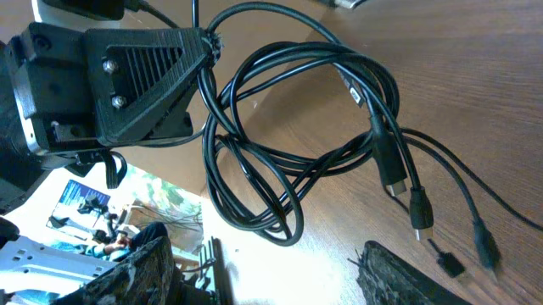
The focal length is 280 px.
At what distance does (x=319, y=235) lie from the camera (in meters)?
0.422

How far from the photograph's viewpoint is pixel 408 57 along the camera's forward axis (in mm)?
466

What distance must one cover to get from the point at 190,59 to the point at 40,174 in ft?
0.641

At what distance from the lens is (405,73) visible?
45.1 cm

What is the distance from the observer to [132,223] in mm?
2272

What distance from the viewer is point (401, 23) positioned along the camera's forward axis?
1.745 ft

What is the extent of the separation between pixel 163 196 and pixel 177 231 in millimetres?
351

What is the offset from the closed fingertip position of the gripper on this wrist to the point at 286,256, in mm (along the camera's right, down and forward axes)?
(29, 139, 365)

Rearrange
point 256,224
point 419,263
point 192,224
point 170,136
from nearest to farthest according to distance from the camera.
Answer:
point 256,224 → point 170,136 → point 419,263 → point 192,224

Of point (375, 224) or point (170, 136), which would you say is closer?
point (170, 136)

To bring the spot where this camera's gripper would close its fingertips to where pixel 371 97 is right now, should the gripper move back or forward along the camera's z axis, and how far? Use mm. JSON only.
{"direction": "forward", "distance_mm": 38}

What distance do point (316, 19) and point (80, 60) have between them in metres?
0.885

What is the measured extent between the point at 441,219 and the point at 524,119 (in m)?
0.130

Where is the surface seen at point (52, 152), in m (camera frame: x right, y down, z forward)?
(-0.121, 0.000, 0.152)

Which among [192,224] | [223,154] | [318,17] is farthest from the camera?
[192,224]

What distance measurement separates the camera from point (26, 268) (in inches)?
14.96

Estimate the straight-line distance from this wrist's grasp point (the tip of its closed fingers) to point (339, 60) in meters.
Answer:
0.094

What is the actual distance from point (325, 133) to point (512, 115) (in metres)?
0.303

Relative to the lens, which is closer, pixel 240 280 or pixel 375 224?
pixel 375 224

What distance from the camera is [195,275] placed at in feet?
1.962

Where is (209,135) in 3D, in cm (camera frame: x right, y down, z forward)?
(-3.5, -1.0, 16.1)

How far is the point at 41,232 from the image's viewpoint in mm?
1875

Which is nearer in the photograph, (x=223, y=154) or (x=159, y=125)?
(x=159, y=125)

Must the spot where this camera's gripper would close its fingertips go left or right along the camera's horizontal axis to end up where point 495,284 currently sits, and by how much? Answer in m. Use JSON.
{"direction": "right", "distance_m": 0.191}

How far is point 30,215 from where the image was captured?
74.44 inches

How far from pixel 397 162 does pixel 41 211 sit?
2.503m

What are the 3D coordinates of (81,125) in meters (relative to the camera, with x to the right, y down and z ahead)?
(-0.111, -0.016, 0.163)
